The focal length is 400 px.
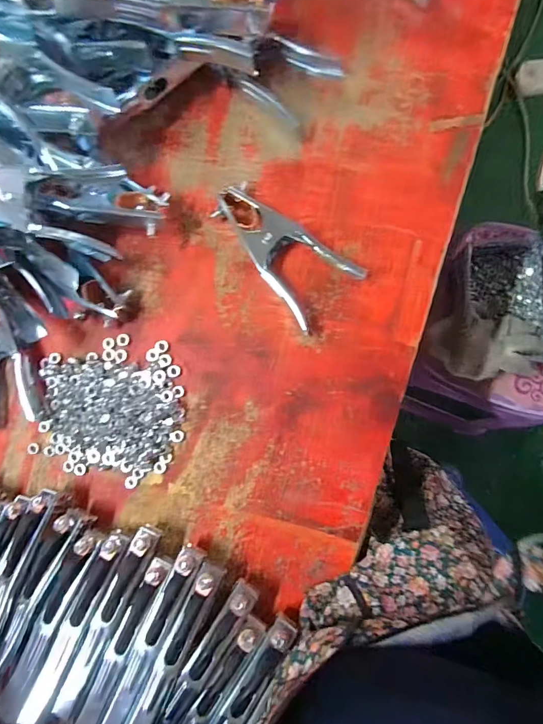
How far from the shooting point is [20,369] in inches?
16.45

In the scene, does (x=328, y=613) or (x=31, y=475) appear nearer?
(x=328, y=613)

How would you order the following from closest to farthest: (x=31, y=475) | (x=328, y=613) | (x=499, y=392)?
1. (x=328, y=613)
2. (x=31, y=475)
3. (x=499, y=392)

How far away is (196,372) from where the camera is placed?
0.417m

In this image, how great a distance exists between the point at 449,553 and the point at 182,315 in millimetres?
348

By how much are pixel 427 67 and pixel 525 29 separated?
1.025m

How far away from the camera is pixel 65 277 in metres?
0.407

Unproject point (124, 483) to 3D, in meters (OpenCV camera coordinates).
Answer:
(-0.157, 0.130, 0.414)

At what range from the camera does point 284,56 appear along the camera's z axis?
0.416 meters

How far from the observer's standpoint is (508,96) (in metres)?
1.119

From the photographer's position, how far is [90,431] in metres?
0.409

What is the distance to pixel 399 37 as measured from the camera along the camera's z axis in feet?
1.340

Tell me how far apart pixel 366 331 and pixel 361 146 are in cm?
18.4

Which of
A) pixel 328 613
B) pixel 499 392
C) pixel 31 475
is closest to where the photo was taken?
pixel 328 613

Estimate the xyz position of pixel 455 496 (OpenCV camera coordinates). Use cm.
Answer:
(23.7, 17.5, 50.4)

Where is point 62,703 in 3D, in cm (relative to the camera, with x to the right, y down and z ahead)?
(-18.9, 30.9, 33.8)

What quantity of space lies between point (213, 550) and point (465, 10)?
0.584 meters

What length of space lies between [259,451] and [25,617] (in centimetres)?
26.8

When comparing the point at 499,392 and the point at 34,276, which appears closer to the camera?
the point at 34,276

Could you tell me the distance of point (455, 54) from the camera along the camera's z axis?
401mm

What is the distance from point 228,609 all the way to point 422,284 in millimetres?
355

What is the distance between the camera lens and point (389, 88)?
16.02 inches

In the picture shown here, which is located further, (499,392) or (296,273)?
(499,392)
